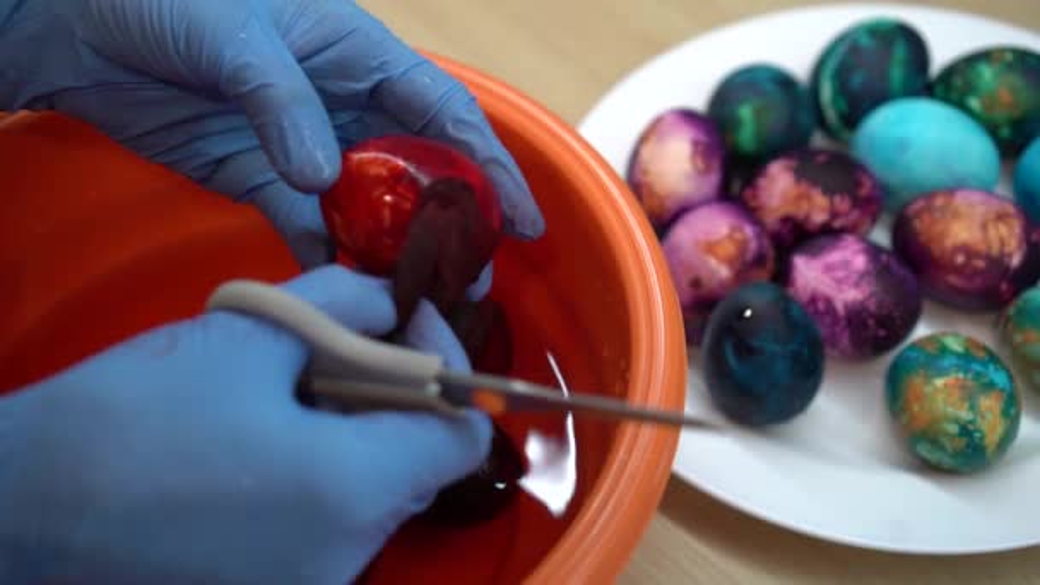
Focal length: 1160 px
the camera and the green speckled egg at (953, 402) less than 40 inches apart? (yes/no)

Yes.

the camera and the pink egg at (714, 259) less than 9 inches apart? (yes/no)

No.

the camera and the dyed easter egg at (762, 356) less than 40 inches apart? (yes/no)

Yes.

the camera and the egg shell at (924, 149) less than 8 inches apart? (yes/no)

No.

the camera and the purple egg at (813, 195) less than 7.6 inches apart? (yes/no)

No.

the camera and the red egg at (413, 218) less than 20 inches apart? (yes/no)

Yes.

